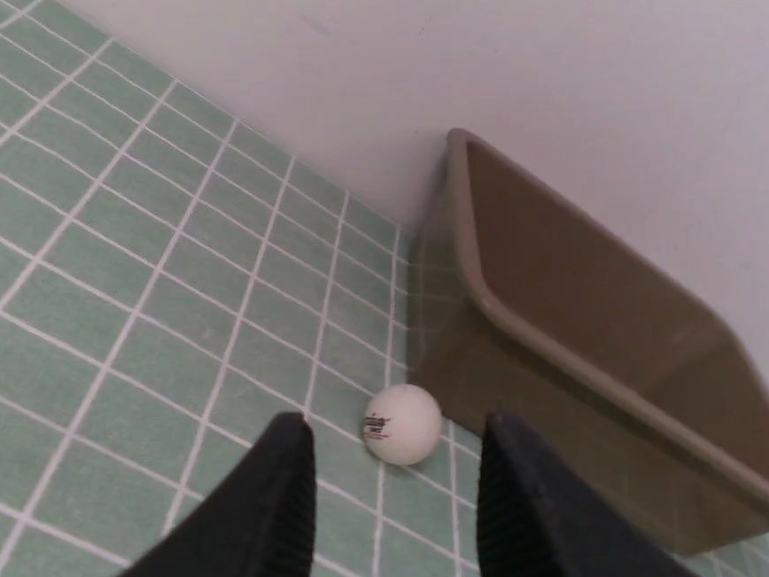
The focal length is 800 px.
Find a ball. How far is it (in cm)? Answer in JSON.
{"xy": [403, 411], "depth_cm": 39.6}
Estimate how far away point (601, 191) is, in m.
0.615
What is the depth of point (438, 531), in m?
0.401
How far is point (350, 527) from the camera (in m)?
0.362
